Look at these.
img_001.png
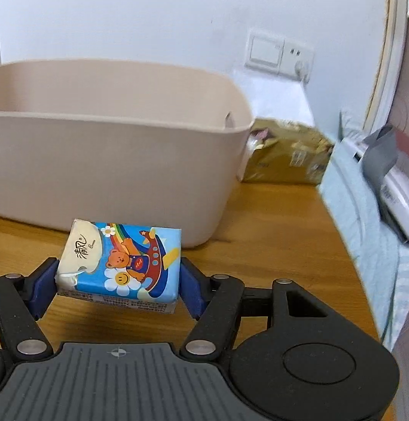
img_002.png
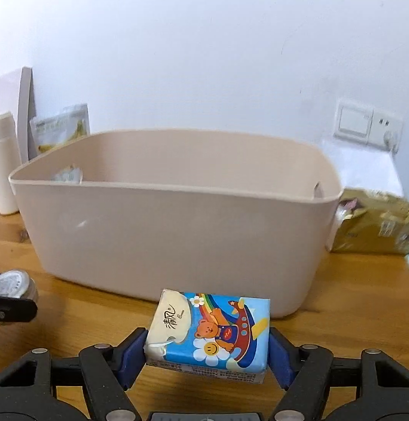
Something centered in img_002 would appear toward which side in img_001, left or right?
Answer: Left.
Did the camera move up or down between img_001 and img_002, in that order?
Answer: Up.
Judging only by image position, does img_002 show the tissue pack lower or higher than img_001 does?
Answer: Lower.
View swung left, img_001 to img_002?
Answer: Yes.
